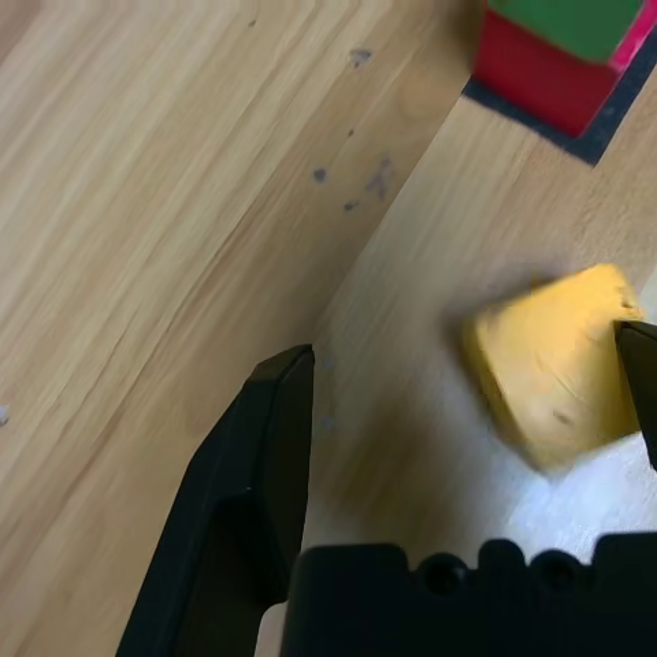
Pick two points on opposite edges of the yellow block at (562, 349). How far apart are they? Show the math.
True size ≈ 4.0 cm
Edge pixels: (536, 289), (603, 444)
Apparent size = √((603 - 536)² + (444 - 289)²) = 169 px
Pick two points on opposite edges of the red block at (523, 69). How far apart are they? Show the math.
True size ≈ 4.0 cm
Edge pixels: (480, 49), (602, 105)
Apparent size = √((602 - 480)² + (105 - 49)²) = 134 px
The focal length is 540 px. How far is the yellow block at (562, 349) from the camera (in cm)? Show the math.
Depth = focal length · true size / apparent size = 540 · 4.0 / 169 = 12.8 cm
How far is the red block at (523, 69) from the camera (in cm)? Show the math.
Depth = focal length · true size / apparent size = 540 · 4.0 / 134 = 16.1 cm
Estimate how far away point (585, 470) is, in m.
0.164
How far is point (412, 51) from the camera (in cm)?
18.1
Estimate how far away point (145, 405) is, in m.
0.173
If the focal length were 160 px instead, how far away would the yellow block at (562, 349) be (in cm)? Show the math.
Depth = focal length · true size / apparent size = 160 · 4.0 / 169 = 3.8 cm
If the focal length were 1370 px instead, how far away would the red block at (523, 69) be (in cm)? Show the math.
Depth = focal length · true size / apparent size = 1370 · 4.0 / 134 = 40.9 cm
